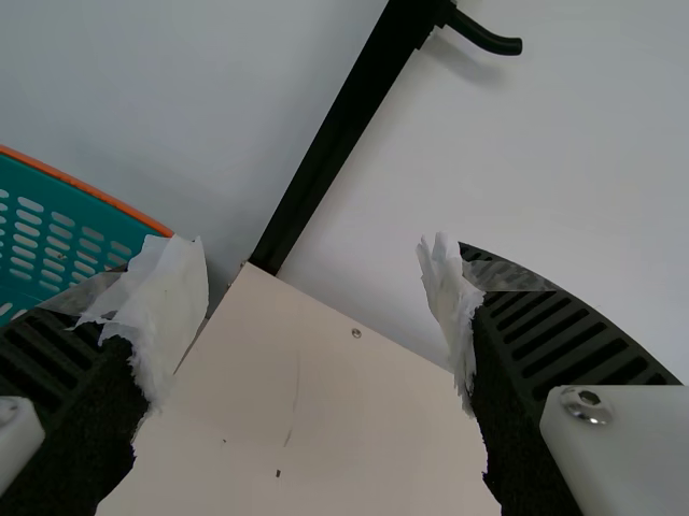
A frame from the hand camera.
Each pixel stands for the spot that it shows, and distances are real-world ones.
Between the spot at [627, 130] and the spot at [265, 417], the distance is 46.8 cm.
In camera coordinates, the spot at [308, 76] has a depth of 44.4 cm.
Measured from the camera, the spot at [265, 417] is 42.1 cm away.
